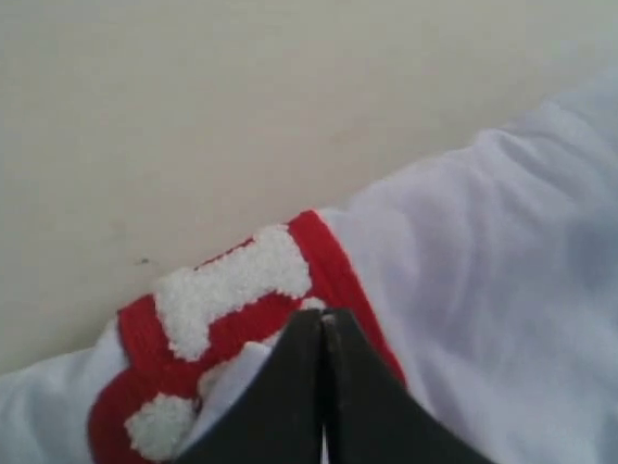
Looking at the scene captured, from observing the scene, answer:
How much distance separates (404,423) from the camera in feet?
0.24

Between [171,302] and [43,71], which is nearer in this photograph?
[171,302]

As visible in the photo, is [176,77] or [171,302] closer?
[171,302]

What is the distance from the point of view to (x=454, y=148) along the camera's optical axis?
0.698 ft

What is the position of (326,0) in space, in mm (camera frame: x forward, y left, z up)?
(227, -7, 100)

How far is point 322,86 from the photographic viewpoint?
0.22 m

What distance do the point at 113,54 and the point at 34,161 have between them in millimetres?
52

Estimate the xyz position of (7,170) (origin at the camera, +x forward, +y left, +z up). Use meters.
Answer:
(0.197, 0.110, 0.023)

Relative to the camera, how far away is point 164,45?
21.5 centimetres

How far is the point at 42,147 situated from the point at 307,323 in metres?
0.14

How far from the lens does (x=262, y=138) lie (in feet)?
0.68

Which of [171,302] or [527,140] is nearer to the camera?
[171,302]

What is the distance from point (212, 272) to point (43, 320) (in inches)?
2.49

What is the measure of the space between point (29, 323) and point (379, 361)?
0.14 meters

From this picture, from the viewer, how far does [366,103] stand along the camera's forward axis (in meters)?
0.21

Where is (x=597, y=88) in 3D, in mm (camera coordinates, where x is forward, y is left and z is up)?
(219, -119, 59)

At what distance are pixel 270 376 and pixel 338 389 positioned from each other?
1.1 cm

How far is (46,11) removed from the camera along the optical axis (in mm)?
215

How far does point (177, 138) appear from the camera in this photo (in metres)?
0.20

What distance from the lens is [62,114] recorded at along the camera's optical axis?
204 millimetres

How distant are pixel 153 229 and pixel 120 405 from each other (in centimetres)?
6.5
